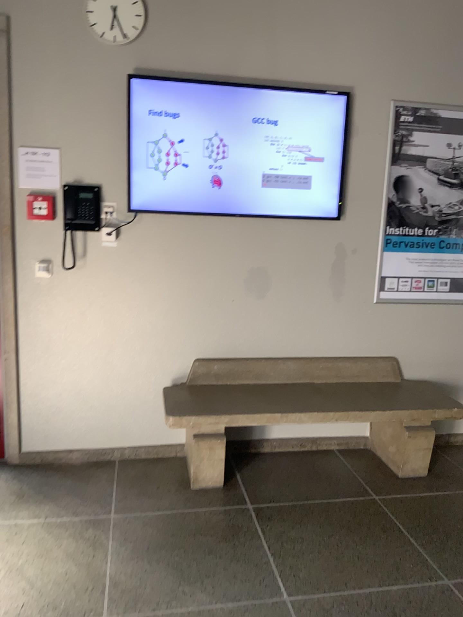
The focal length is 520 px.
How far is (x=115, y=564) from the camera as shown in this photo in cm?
218

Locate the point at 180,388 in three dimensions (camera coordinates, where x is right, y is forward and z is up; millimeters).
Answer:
(-297, 2980, -468)

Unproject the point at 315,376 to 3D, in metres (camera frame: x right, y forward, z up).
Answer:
(0.51, 3.19, -0.43)

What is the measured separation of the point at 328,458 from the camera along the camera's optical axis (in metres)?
3.23

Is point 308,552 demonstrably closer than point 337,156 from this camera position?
Yes

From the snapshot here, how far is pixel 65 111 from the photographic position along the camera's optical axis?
2809mm

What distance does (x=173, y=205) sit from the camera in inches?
115

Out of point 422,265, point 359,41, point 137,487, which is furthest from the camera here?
point 422,265

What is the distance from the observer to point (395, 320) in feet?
11.0

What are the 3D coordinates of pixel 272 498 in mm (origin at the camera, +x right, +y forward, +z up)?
(211, 2734, -1014)

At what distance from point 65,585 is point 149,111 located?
7.60 ft

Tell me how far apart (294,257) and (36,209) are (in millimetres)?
1510

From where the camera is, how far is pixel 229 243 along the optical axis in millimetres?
3092

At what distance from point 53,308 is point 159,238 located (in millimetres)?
725

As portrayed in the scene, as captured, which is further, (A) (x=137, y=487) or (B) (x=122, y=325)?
(B) (x=122, y=325)

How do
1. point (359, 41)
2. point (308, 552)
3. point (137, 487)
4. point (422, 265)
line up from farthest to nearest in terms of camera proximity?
point (422, 265) → point (359, 41) → point (137, 487) → point (308, 552)

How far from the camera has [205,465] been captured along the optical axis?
2.79 m

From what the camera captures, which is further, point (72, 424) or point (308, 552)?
point (72, 424)

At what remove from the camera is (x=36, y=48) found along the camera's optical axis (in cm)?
272

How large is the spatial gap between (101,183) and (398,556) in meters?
2.40

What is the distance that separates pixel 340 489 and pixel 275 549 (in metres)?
0.69

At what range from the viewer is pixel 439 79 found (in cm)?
316

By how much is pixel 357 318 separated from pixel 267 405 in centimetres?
89
